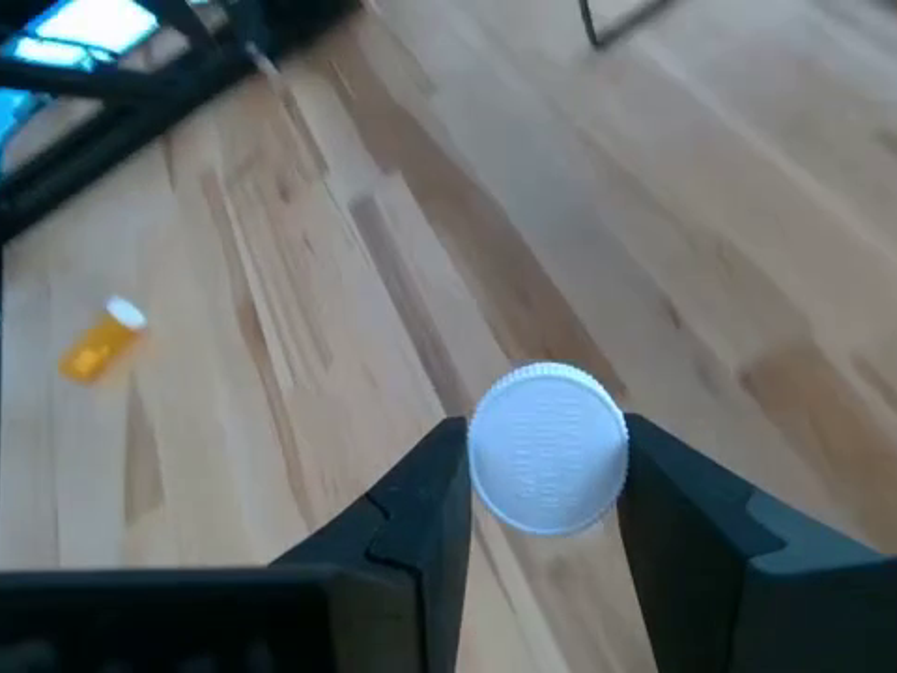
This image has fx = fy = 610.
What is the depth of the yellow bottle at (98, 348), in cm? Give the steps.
Physical span ≈ 6.6 cm
Endpoints: (75, 378), (133, 306)
Span in the image = sqrt((133 - 75)^2 + (378 - 306)^2) = 92 px
Distance from the camera = focal length * physical span / span in the image = 610 * 6.6 / 92 = 43.8 cm
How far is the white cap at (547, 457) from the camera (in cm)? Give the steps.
Physical span ≈ 2.7 cm
Endpoints: (547, 363), (547, 533)
Span in the image = 533 - 363 = 170 px
Distance from the camera = focal length * physical span / span in the image = 610 * 2.7 / 170 = 9.7 cm
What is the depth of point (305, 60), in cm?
52.2
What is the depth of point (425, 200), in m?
0.400
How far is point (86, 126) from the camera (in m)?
0.563
